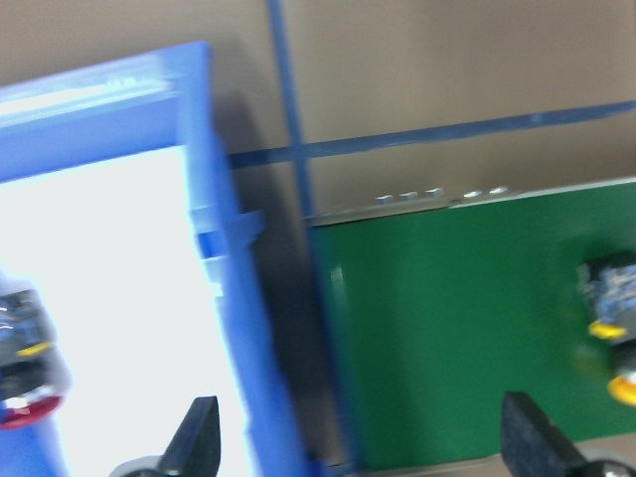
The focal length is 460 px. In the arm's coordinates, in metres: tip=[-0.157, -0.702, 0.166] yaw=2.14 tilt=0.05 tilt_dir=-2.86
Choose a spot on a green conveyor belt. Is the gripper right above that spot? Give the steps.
Green conveyor belt: at (455, 307)
Where the gripper would land: (342, 329)
Gap right in the picture ≈ 0.064 m
Gap up in the picture ≈ 0.011 m
Picture right, in the arm's axes = (cos(yaw), sin(yaw)) = (cos(2.14), sin(2.14)) = (-0.539, 0.842)
Picture up, in the arm's axes = (-sin(yaw), cos(yaw)) = (-0.842, -0.539)
Move = gap right × picture right + gap up × picture up = 0.064 × (-0.539, 0.842) + 0.011 × (-0.842, -0.539) = (-0.044, 0.048) m
New position = tip + move = (-0.157, -0.702) + (-0.044, 0.048) = (-0.201, -0.654) m
Distance to move = √((-0.044)² + 0.048²) = 0.065 m
Lined up (within 0.02 m)? 0.065 ≥ 0.02, so no
